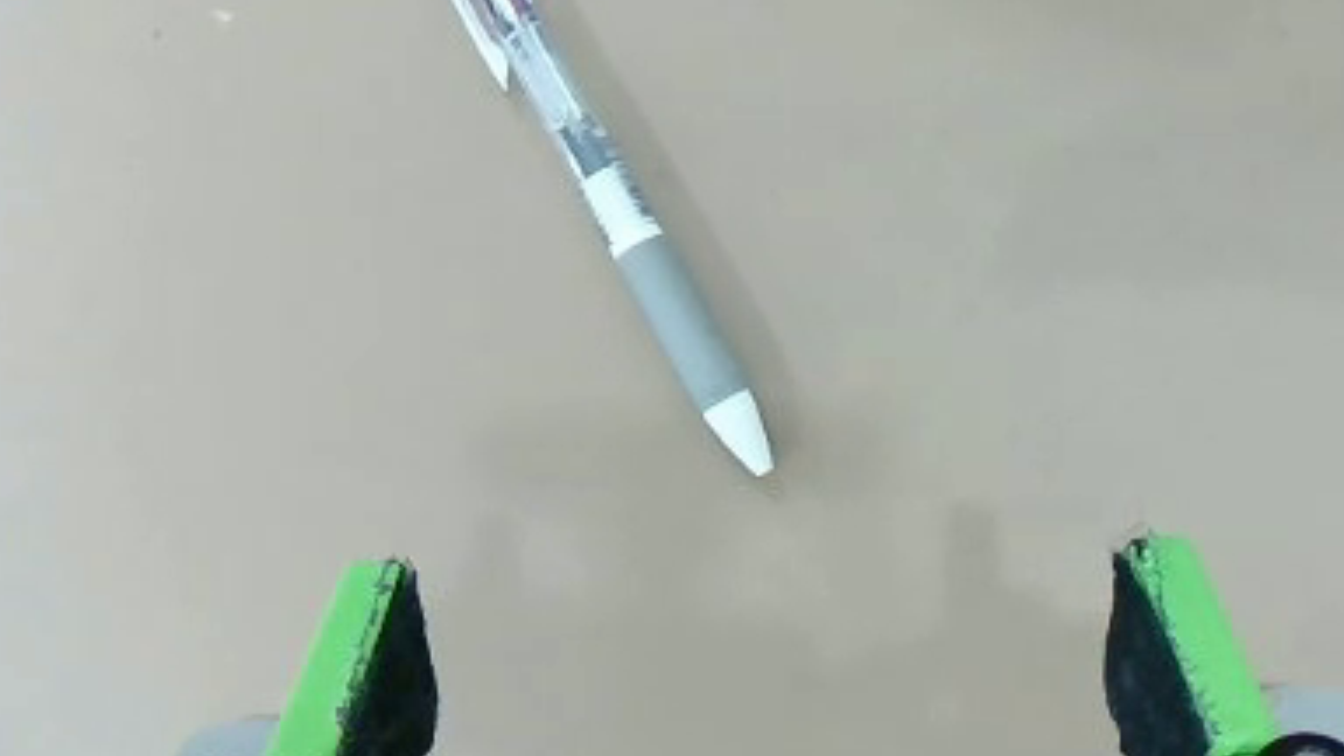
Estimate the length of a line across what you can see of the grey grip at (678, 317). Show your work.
Physical size ≈ 3.3 cm
Opposite edges: (640, 247), (722, 398)
Size in the image = √((722 - 640)² + (398 - 247)²) = 172 px
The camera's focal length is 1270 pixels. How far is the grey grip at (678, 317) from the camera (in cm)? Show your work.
Depth = focal length · physical size / size in the image = 1270 · 3.3 / 172 = 24.4 cm
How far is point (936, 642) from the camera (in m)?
0.24
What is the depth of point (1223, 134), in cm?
24.0
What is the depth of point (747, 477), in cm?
24.6
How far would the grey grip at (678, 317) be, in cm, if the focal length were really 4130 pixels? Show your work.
Depth = focal length · physical size / size in the image = 4130 · 3.3 / 172 = 79.2 cm
